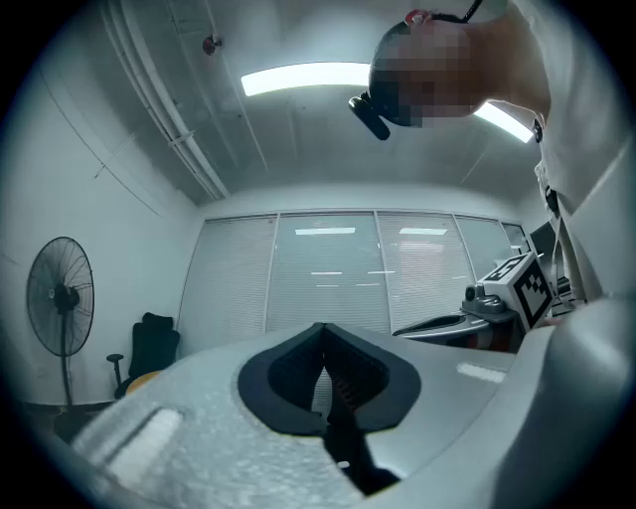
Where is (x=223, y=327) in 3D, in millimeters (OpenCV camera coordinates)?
(-935, 731, 1208)

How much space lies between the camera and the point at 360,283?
51.45 inches

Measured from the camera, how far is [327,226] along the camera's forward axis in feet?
5.14

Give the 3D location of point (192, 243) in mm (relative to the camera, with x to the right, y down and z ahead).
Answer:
(-1649, -114, 1590)

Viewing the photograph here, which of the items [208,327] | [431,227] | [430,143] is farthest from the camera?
[430,143]

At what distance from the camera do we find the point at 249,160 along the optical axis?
82.98 inches

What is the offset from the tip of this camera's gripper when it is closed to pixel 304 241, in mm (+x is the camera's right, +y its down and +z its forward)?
(-166, -164, 1407)

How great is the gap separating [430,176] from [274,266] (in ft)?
8.18

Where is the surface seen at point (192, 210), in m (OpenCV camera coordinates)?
(-1.841, -0.601, 1.733)

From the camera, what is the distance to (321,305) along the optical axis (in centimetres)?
125.5

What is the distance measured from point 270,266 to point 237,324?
0.64 m

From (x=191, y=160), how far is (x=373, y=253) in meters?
2.27

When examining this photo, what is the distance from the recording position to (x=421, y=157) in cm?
189.6

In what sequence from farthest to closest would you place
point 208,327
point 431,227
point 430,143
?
1. point 430,143
2. point 431,227
3. point 208,327

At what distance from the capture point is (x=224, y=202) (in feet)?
6.01

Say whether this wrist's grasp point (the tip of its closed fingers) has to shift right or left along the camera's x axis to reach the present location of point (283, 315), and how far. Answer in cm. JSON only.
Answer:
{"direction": "left", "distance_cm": 32.8}

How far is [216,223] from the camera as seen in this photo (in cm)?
171.1

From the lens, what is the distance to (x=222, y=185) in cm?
166.8

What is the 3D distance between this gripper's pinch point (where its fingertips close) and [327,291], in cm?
122.7

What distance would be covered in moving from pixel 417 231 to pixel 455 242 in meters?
0.52

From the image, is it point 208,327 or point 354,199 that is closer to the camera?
point 208,327

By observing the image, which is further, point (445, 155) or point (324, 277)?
point (445, 155)

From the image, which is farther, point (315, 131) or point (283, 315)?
point (315, 131)

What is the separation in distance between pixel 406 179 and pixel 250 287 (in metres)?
2.35

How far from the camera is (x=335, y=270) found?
1.37 meters

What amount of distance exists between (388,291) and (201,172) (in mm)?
2471

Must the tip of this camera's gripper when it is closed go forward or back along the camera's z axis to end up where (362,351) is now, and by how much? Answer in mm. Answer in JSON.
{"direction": "back", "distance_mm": 42}
